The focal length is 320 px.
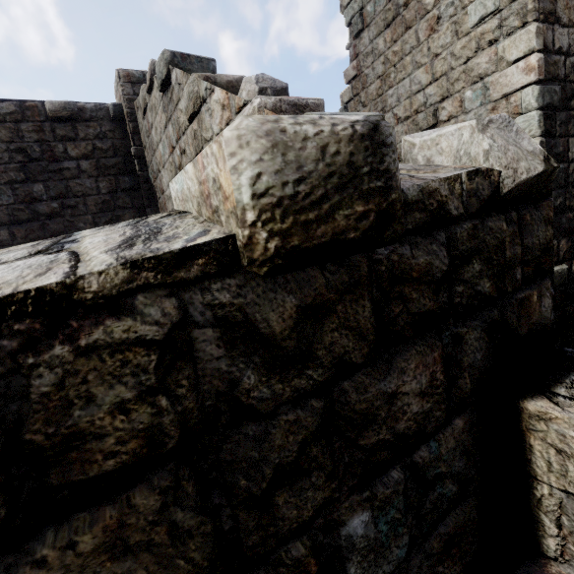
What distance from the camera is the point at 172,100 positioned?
538cm

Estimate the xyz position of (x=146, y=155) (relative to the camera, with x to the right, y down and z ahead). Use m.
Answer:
(-3.85, -3.62, 8.73)

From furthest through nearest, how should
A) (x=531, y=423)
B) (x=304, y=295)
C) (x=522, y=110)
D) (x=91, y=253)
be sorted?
(x=522, y=110)
(x=531, y=423)
(x=304, y=295)
(x=91, y=253)

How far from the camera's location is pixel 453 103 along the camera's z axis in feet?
19.5

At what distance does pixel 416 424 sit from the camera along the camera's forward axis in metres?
1.39

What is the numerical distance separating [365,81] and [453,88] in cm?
286

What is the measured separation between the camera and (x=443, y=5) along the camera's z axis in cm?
569

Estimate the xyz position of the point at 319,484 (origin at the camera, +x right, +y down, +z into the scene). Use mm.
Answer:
(119, 714, 1142)

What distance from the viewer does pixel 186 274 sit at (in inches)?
34.0

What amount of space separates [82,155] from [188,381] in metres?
9.94

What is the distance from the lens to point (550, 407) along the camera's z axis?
1530 mm

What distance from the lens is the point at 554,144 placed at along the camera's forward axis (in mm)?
4951

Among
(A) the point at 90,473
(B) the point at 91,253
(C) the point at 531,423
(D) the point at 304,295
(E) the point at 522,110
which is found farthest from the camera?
(E) the point at 522,110

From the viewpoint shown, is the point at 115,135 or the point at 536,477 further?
the point at 115,135

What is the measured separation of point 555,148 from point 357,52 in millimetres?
5521

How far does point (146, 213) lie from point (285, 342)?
931cm

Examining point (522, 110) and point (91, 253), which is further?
point (522, 110)

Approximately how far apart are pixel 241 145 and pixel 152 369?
641 mm

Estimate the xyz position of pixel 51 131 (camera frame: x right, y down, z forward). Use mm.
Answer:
(-5979, -3964, 8170)

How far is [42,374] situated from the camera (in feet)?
2.39

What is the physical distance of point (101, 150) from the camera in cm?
870

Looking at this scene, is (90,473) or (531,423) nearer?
(90,473)

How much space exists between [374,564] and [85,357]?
4.62 ft
